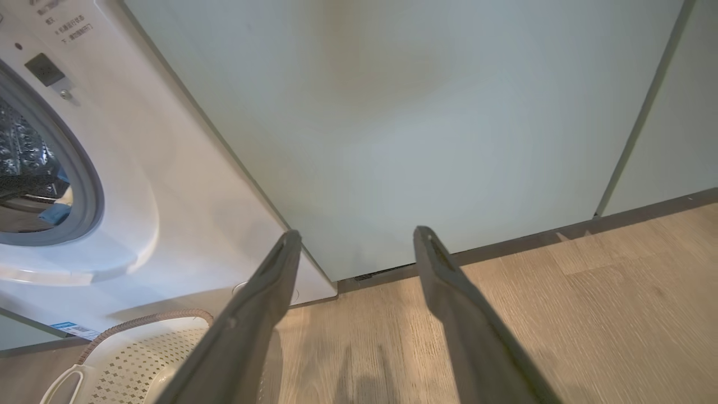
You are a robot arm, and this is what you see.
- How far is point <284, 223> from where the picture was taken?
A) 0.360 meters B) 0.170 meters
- A
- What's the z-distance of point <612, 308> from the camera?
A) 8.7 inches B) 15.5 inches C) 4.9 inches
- B
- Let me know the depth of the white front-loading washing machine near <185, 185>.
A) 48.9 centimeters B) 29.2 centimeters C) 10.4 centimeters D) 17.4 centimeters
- B
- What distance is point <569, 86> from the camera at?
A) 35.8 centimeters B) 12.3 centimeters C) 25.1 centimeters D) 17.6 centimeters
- C
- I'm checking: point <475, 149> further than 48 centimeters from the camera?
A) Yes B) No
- B
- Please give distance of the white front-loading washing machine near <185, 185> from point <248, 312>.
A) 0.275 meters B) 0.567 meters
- A
